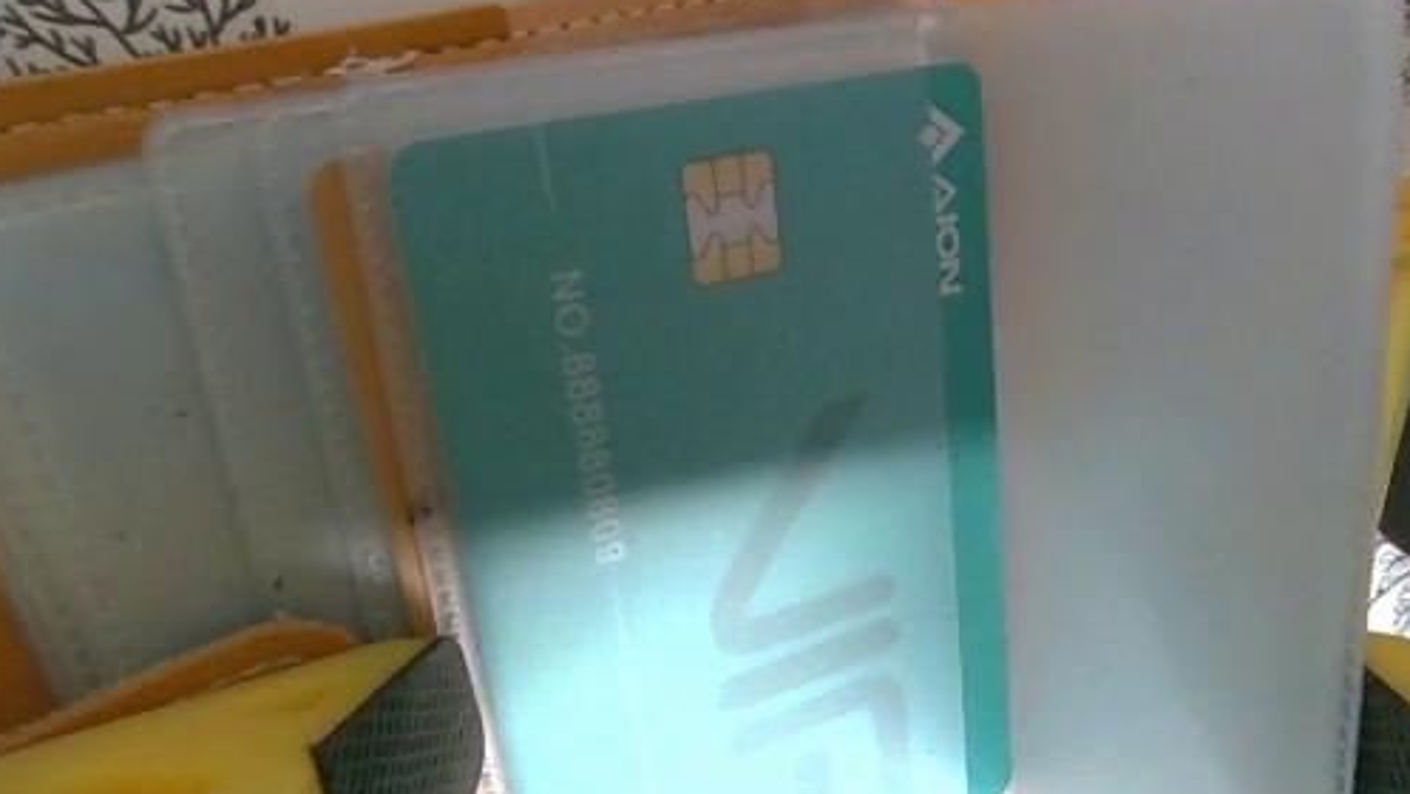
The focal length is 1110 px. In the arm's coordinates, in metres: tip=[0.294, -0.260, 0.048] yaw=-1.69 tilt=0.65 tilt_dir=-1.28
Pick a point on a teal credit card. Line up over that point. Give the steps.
Teal credit card: pixel (705, 480)
Spot straight below the gripper: (792, 620)
Gap right in the image ≈ -0.009 m
Gap up in the image ≈ 0.016 m
Image right, in the arm's axes = (cos(yaw), sin(yaw)) = (cos(-1.69), sin(-1.69)) = (-0.119, -0.993)
Image up, in the arm's axes = (-sin(yaw), cos(yaw)) = (0.993, -0.119)
Move = gap right × image right + gap up × image up = -0.009 × (-0.119, -0.993) + 0.016 × (0.993, -0.119) = (0.017, 0.007) m
Goal = tip + move = (0.294, -0.260) + (0.017, 0.007) = (0.311, -0.253) m
Distance to move = √(0.017² + 0.007²) = 0.018 m
Lined up to begin with (within 0.02 m)? 0.018 < 0.02, so yes
